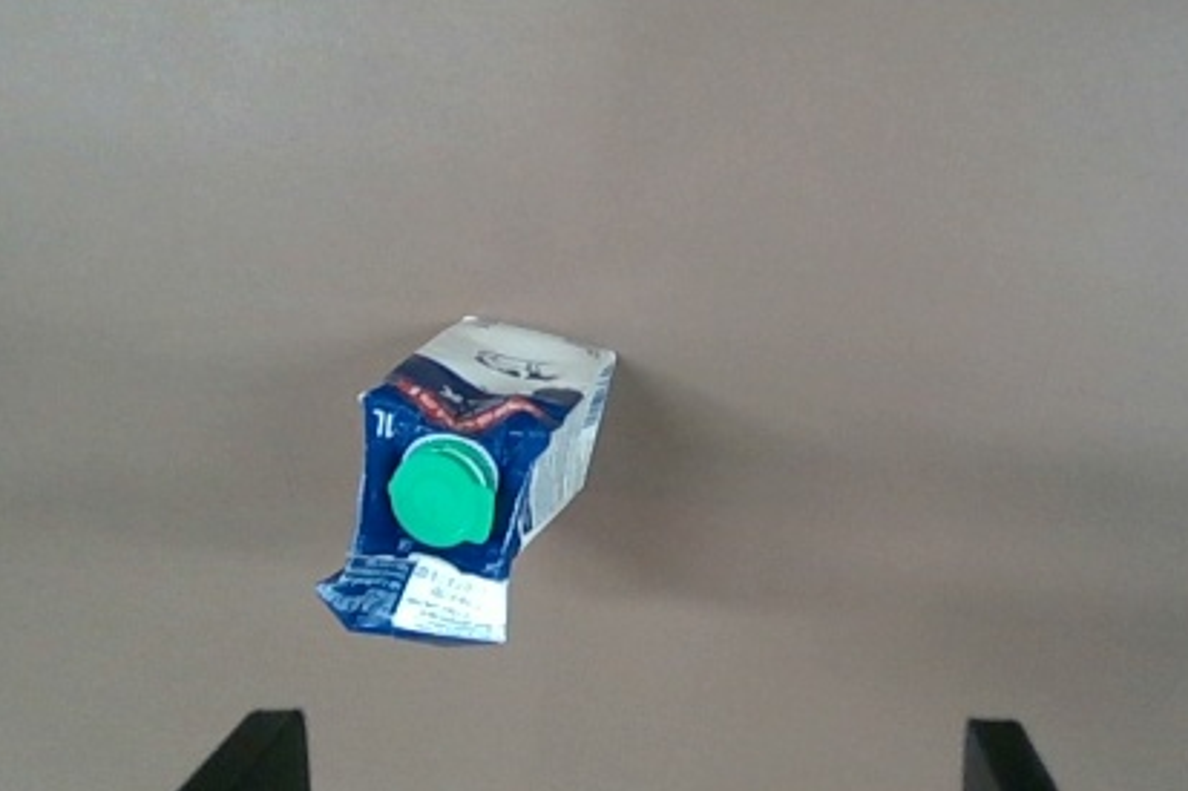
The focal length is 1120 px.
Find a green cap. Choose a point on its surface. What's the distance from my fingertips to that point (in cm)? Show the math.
Where the fingertips would meet: pixel (646, 746), depth ≈ 16.4 cm
Green cap: pixel (441, 493), depth ≈ 34.4 cm
Forward = object depth − fingertip depth = 34.4 − 16.4 = 18.0 cm
Right of the fingertips ≈ -7.5 cm
Down from the fingertips ≈ -1.3 cm
Straight-line distance = √(forward² + right² + down²) = √(18.0² + (-7.5)² + (-1.3)²) = 19.5 cm
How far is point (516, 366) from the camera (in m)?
0.47
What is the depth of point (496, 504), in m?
0.35
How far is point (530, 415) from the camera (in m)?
0.37
